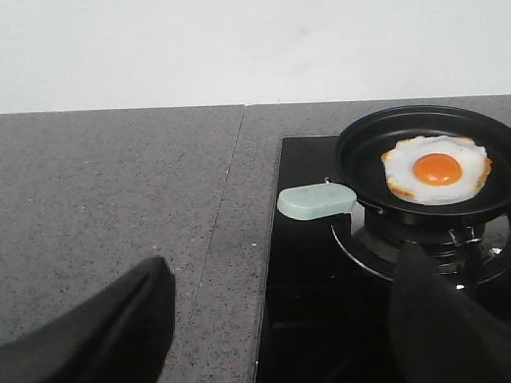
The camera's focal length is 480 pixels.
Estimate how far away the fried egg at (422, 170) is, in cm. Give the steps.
True size ≈ 8.9 cm
Edge pixels: (385, 170), (490, 170)
Size in pixels = 490 − 385 = 105 px
Depth = focal length × true size ÷ size in pixels = 480 × 8.9 ÷ 105 = 40.7 cm
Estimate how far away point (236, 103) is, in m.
0.707
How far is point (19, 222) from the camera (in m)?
0.519
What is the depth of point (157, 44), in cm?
65.5
